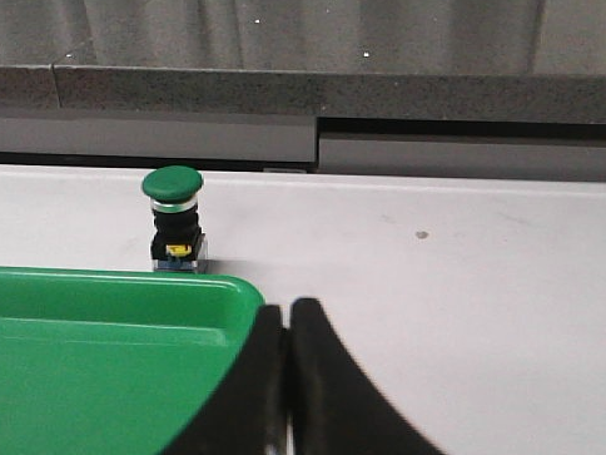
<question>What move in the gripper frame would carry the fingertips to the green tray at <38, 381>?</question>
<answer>0.139 m left, 0.153 m down, 0.182 m forward</answer>
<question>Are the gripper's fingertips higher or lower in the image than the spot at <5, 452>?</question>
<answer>higher</answer>
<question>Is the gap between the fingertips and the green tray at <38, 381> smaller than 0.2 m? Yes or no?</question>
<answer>no</answer>
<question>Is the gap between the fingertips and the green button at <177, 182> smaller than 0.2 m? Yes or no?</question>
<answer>no</answer>
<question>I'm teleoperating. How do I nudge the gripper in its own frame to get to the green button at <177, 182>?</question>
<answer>0.071 m left, 0.066 m down, 0.263 m forward</answer>
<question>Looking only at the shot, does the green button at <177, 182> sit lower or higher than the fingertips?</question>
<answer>higher</answer>
